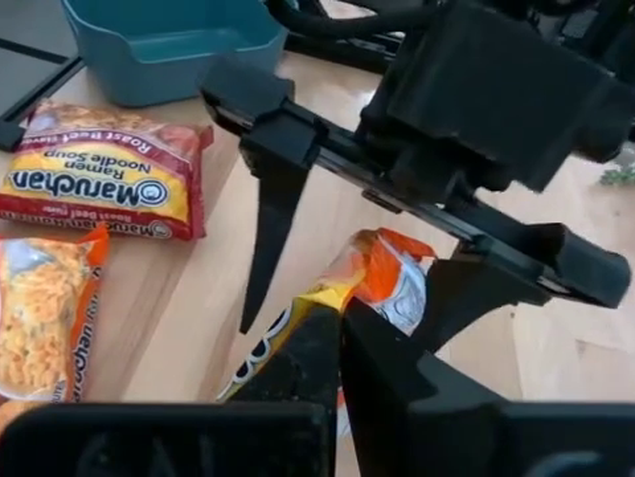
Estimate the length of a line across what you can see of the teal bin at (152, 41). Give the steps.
Physical size ≈ 17.9 cm
Opposite edges: (80, 53), (279, 53)
Size in pixels = 279 - 80 = 199 px
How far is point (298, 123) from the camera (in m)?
0.163
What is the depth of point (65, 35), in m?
2.061
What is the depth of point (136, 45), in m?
0.457
